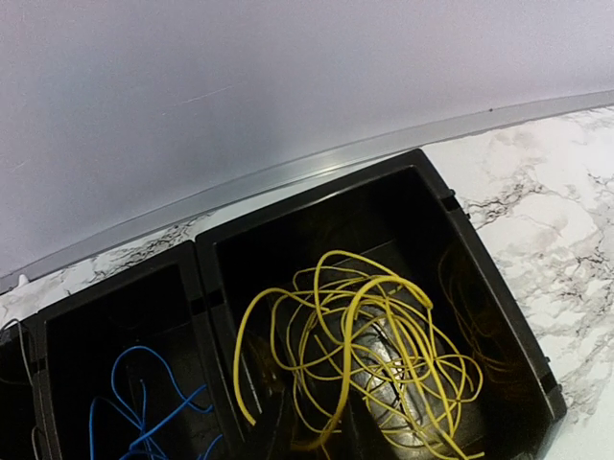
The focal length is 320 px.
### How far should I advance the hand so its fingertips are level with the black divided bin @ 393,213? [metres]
~0.104 m

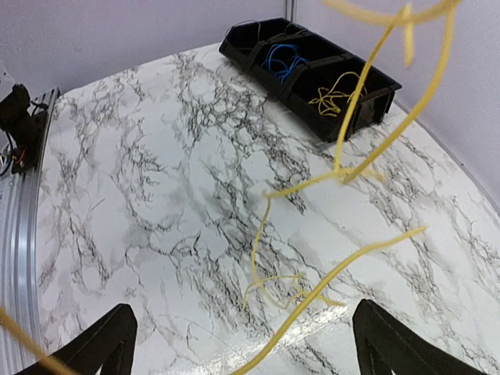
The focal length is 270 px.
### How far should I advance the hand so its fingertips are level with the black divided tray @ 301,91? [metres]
~0.415 m

